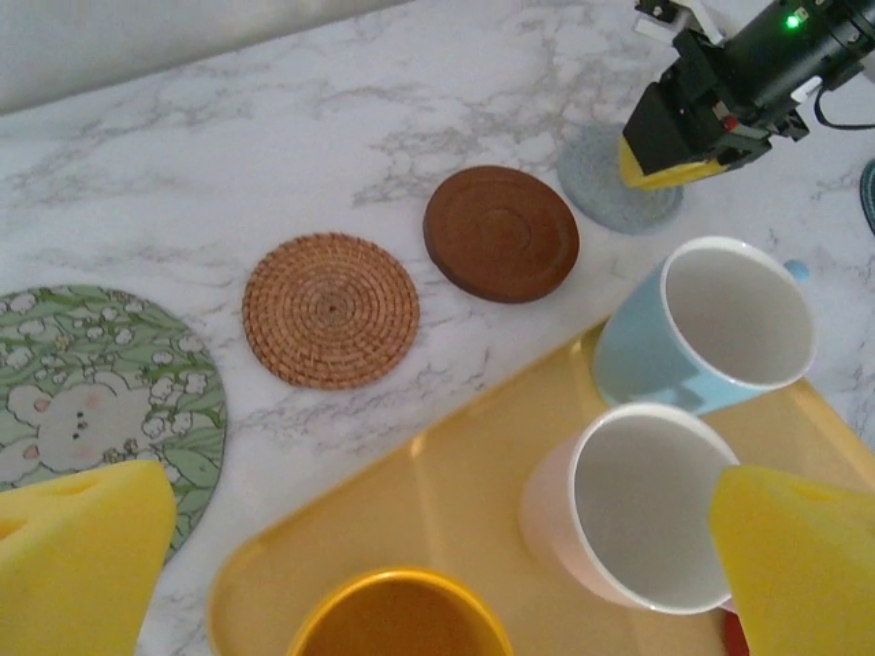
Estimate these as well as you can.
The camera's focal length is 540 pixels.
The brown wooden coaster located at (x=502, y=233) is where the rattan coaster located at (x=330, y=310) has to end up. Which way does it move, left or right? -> Right.
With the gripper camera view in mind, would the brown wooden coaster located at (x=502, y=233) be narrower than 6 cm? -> No.
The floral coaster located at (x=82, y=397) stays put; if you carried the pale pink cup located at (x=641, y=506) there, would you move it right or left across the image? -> Left.
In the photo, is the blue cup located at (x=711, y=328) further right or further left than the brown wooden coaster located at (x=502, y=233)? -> Right.
